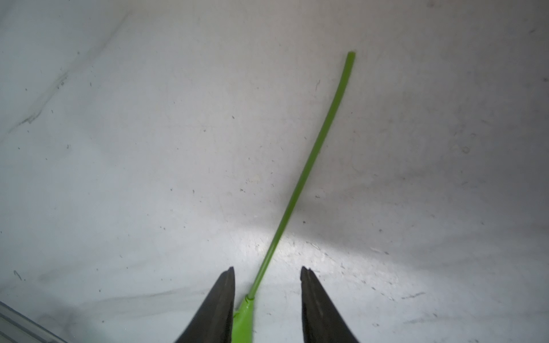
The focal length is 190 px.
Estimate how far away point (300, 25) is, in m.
0.130
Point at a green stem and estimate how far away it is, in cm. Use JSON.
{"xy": [338, 97], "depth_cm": 12.5}
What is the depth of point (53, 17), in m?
0.207
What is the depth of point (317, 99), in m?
0.130
